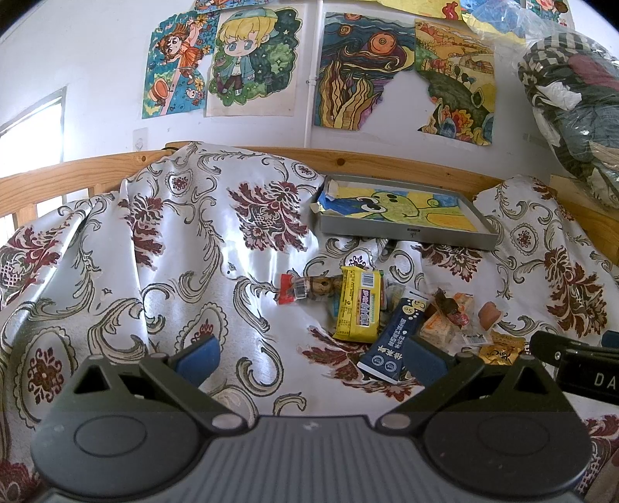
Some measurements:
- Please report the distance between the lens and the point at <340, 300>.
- Approximately 35.8 cm
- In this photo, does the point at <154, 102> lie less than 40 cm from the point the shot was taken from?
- No
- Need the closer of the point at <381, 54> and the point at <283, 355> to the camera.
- The point at <283, 355>
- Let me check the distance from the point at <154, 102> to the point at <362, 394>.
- Approximately 95.6 cm
